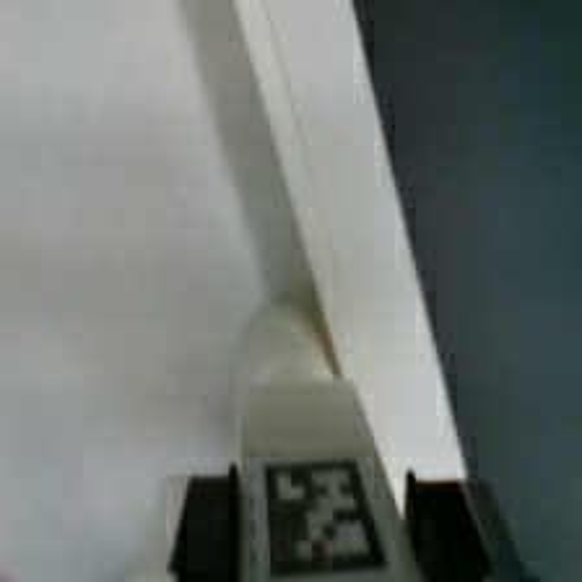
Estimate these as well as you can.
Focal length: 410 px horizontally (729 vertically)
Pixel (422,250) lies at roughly fifteen centimetres from the camera.
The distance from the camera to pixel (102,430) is fourteen centimetres.
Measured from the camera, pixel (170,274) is thirteen centimetres away.
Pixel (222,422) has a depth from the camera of fourteen centimetres.
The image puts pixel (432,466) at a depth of thirteen centimetres.
